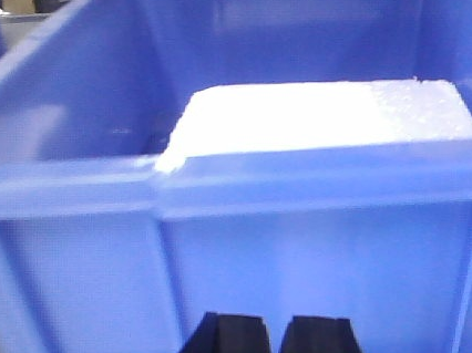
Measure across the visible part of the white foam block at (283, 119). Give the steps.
Actual size ≈ 24.8 cm
Opposite edges: (171, 133), (461, 99)
Size in the image = √((461 − 171)² + (133 − 99)²) = 292 px
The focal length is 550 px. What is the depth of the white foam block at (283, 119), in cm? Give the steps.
Depth = focal length × actual size ÷ size in the image = 550 × 24.8 ÷ 292 = 46.7 cm
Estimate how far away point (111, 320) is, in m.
0.27
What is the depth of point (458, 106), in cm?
45.8
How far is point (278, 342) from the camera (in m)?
0.27
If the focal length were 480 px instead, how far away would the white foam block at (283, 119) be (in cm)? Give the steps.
Depth = focal length × actual size ÷ size in the image = 480 × 24.8 ÷ 292 = 40.8 cm
